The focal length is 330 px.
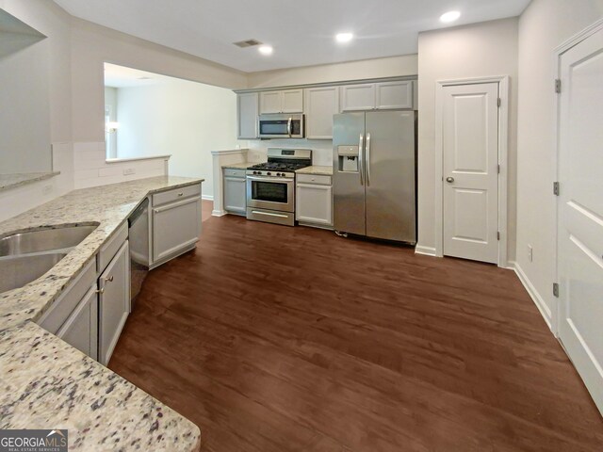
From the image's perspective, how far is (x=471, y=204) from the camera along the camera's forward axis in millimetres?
3744

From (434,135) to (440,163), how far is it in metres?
0.34

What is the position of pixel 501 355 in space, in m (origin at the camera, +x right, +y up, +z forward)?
(1.33, -0.86, 2.17)

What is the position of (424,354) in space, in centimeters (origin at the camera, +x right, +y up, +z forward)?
(82, -86, 220)

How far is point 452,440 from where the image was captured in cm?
155

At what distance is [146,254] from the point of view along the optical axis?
3256 mm

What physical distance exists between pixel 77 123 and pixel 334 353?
330cm

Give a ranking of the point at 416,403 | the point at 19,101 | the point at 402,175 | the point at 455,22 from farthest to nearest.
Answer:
the point at 402,175
the point at 455,22
the point at 19,101
the point at 416,403

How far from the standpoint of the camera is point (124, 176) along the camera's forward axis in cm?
380

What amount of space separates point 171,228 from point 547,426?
11.6 feet

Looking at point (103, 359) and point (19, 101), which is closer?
point (103, 359)

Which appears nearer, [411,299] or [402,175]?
[411,299]

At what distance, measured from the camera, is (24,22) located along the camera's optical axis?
2.39 meters

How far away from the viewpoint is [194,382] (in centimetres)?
192

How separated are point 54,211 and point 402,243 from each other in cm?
388

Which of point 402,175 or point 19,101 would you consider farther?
point 402,175

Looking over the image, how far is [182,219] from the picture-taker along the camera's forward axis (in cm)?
386

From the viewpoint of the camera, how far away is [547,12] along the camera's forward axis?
2543 millimetres

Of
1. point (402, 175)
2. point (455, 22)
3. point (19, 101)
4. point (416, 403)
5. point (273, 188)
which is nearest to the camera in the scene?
point (416, 403)

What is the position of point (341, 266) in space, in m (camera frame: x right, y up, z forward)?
(0.46, -0.47, 3.77)

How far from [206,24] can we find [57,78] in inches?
62.8

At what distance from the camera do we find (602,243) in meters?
1.69

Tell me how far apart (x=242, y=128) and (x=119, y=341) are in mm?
4812
